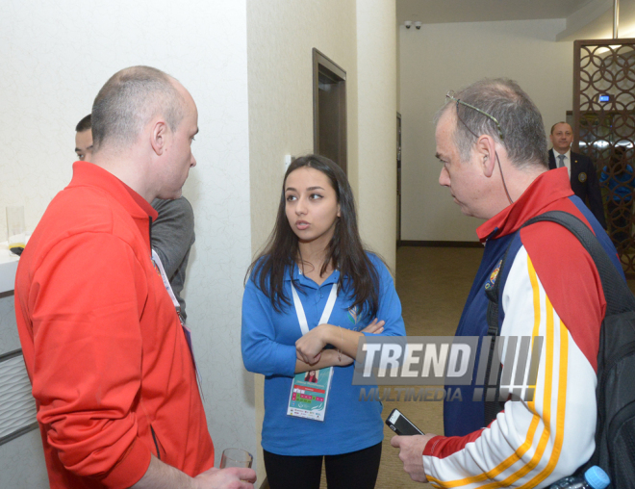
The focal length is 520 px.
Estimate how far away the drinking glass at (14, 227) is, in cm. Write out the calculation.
Edge pixels: (14, 205), (18, 255)
True size ≈ 23.2 cm
Size in pixels = sqrt((18 - 14)^2 + (255 - 205)^2) = 50 px
Depth = focal length * true size / size in pixels = 520 * 23.2 / 50 = 241.3 cm
